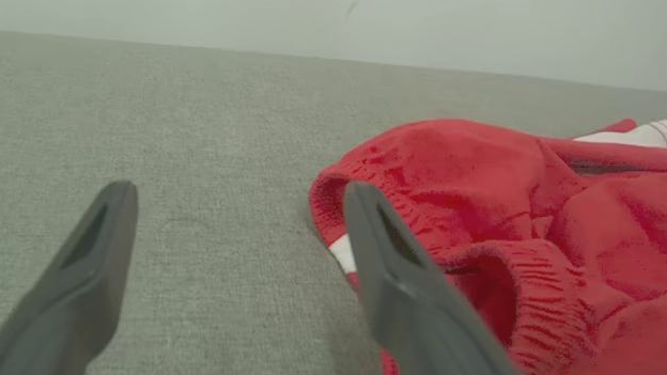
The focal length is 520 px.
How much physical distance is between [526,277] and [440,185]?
8.1 cm

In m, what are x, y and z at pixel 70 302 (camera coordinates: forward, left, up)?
(0.069, 0.038, -0.017)

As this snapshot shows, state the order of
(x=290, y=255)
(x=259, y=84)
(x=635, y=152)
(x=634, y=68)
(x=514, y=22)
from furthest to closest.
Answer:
1. (x=634, y=68)
2. (x=514, y=22)
3. (x=259, y=84)
4. (x=635, y=152)
5. (x=290, y=255)

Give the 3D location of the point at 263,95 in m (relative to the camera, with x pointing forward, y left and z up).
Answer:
(0.356, 0.049, 0.065)

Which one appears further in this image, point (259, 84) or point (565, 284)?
point (259, 84)

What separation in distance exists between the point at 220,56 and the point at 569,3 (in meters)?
0.515

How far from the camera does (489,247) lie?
177 millimetres

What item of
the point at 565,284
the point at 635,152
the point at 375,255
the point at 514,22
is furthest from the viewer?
the point at 514,22

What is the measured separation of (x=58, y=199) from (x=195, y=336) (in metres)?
0.098

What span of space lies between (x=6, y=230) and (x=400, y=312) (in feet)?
0.630

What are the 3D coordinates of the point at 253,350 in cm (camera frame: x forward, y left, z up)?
(19.4, 3.0, -6.2)

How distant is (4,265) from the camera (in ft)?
0.618

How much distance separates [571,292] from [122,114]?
0.244 m

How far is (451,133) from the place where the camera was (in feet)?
0.835

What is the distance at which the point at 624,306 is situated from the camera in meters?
0.184

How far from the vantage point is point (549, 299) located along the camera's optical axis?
0.163 m

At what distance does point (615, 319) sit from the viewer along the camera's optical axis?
0.178 meters

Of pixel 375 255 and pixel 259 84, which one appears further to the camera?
pixel 259 84

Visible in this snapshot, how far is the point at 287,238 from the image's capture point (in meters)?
0.243

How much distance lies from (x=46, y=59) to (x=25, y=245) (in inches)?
7.84

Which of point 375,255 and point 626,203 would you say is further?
point 626,203

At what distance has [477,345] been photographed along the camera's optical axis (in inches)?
2.93

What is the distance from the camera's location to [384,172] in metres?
0.244
